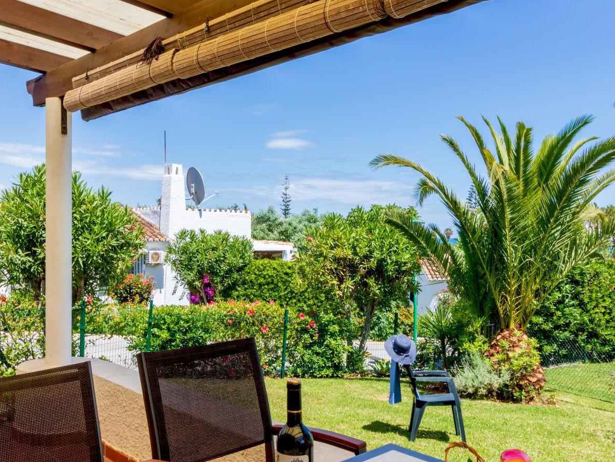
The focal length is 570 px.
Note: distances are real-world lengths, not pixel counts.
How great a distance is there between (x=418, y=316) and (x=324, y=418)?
3017mm

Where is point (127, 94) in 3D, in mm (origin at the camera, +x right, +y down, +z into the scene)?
(-859, -649, 2773)

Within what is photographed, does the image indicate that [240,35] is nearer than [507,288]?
Yes

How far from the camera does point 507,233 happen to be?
6274mm

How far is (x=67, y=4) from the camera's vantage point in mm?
2667

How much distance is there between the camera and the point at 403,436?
5.00 meters

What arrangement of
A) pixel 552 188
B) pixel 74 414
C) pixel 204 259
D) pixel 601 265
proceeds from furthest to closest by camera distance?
1. pixel 204 259
2. pixel 601 265
3. pixel 552 188
4. pixel 74 414

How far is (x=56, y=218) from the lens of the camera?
357cm

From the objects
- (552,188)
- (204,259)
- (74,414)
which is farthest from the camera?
(204,259)

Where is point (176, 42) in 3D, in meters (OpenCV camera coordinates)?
(-0.57, -0.82, 2.54)

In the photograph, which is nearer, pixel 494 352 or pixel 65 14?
pixel 65 14

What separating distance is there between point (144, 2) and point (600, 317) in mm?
9277

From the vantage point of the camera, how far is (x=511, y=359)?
21.3 ft

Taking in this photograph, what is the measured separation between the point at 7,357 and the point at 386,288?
4999 mm

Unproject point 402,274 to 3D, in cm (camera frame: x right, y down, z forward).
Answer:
(136, 64, 819)

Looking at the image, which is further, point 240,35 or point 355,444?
point 240,35

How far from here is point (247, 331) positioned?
6.63 meters

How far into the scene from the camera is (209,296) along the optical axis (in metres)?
12.8

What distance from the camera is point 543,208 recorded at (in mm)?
6252

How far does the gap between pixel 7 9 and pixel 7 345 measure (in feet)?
11.0

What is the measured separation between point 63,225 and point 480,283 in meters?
4.90

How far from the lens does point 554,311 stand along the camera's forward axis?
933cm

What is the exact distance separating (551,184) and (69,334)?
16.7 feet
